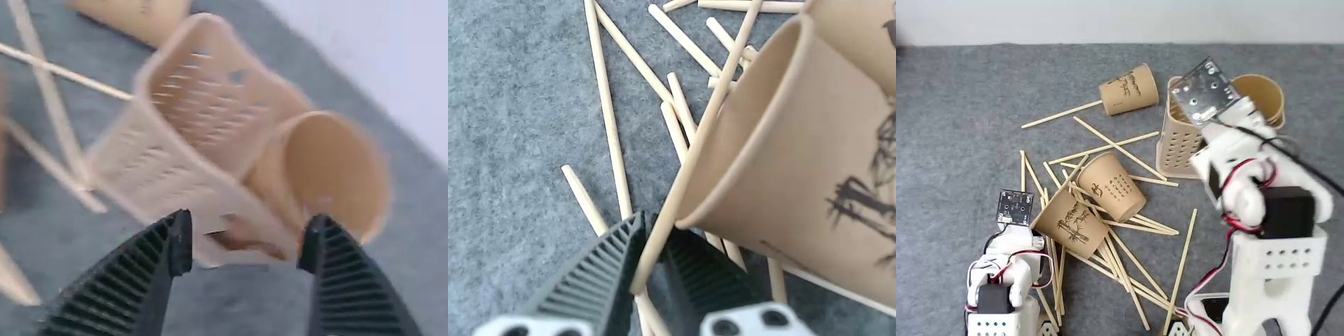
[request] Please tell me the depth of the beige perforated basket near column 186, row 113 as seen from the camera.
Options: 481 millimeters | 288 millimeters
[reply] 288 millimeters
[request] Say the depth of pixel column 126, row 50.
Options: 744 millimeters | 181 millimeters | 367 millimeters
[reply] 367 millimeters
[request] need distance the beige perforated basket near column 186, row 113 to pixel column 195, row 308
Options: 585 millimeters | 308 millimeters | 162 millimeters | 1109 millimeters
[reply] 162 millimeters
[request] Which of the two, pixel column 319, row 11 or pixel column 177, row 313, is further from the camera?
Options: pixel column 177, row 313 | pixel column 319, row 11
[reply] pixel column 319, row 11
